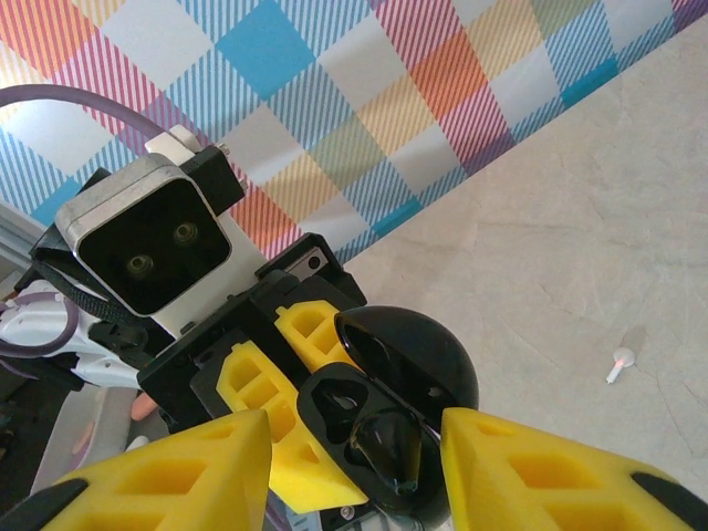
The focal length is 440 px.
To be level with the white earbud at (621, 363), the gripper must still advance 8.8 inches.
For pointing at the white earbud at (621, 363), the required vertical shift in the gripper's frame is down.
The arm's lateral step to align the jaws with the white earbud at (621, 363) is 8.9 inches right.
